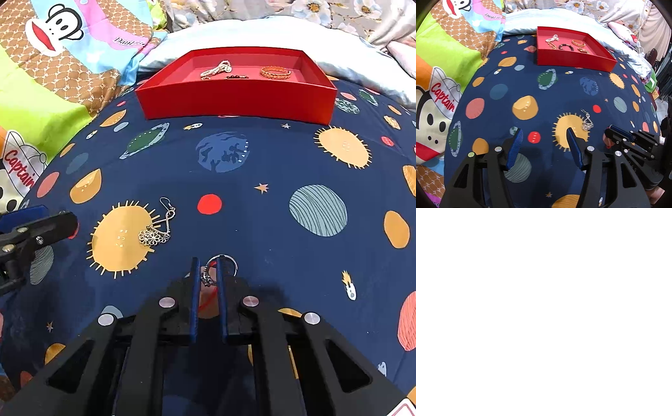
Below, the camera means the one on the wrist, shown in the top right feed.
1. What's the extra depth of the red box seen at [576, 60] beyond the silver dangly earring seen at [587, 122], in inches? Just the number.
2.3
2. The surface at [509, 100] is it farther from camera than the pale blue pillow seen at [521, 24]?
no
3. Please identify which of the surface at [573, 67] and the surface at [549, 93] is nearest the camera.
surface at [549, 93]
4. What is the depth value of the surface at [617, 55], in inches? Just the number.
14.9
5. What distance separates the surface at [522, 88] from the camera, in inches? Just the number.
7.7
